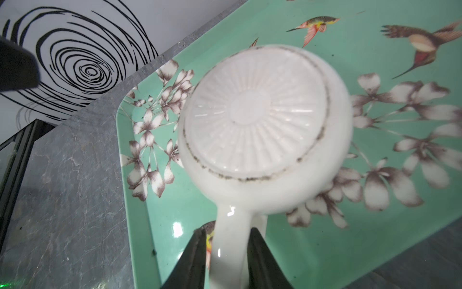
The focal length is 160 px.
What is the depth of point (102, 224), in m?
0.20
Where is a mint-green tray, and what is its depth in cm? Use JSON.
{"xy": [408, 116], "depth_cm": 13.2}
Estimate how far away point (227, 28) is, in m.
0.26
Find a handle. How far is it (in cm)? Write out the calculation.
Position in the image: (231, 230)
Opposite edges: (212, 245), (246, 250)
Apparent size = sqrt((246 - 212)^2 + (250 - 245)^2) = 34 px
Real size ≈ 1.6 cm
Distance from the camera = focal length * real size / apparent size = 160 * 1.6 / 34 = 7.5 cm
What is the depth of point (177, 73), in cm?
26.4
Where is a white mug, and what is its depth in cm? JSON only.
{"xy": [265, 134], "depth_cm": 8.4}
